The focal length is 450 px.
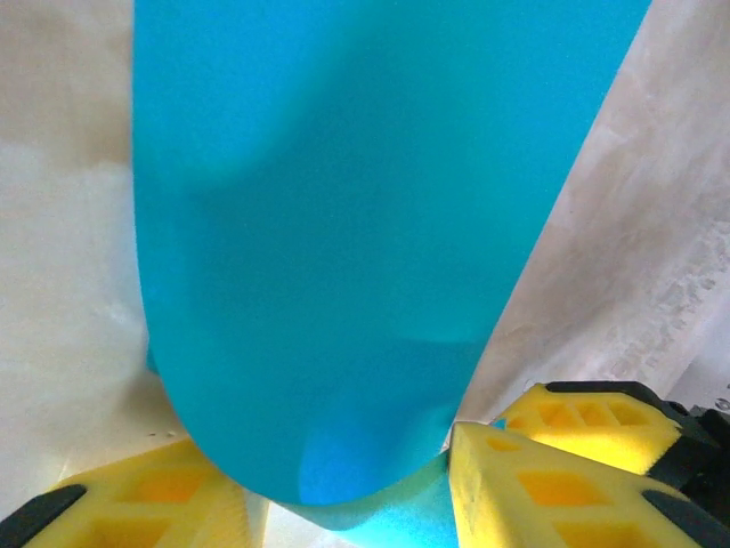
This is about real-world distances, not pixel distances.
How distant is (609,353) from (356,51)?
0.784ft

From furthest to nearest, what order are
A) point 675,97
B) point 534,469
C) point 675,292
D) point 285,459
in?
1. point 675,292
2. point 675,97
3. point 285,459
4. point 534,469

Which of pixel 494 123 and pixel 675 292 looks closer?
pixel 494 123

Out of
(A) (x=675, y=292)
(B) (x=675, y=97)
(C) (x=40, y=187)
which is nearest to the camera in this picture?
(C) (x=40, y=187)

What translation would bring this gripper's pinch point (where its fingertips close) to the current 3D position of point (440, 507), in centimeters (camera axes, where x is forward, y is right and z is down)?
(0.1, 1.7, 1.4)

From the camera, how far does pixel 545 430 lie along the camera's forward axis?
134 millimetres

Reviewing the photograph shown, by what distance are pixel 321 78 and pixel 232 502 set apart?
0.204 ft

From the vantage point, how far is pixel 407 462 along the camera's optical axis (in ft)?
0.462

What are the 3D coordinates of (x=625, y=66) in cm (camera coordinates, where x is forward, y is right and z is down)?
(10.8, 6.5, -5.2)

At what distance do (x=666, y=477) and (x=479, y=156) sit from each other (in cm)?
12.5

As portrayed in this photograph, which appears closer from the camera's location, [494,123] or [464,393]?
[494,123]

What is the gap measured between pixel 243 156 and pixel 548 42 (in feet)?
0.214

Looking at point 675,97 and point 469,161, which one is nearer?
point 469,161

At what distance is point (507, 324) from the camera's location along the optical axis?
0.463 ft

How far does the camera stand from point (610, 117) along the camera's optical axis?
0.381ft

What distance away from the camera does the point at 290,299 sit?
0.254 ft

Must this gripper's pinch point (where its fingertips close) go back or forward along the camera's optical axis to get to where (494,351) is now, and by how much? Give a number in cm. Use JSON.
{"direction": "forward", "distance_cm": 5.1}

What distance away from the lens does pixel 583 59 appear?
9.6 centimetres

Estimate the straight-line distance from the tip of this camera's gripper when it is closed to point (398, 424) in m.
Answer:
0.033

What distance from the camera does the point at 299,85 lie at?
6.0cm

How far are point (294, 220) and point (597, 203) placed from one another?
0.355 feet

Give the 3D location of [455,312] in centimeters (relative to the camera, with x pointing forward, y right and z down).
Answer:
(11.5, 2.5, 0.9)

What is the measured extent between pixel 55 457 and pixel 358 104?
0.228 feet

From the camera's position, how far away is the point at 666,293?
0.257 meters

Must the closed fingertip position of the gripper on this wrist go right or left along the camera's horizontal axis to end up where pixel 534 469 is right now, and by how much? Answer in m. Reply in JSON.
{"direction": "right", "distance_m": 0.027}

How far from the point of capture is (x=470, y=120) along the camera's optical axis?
8.3 cm

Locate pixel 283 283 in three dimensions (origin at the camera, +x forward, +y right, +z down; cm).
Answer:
(7.5, -1.2, 0.1)
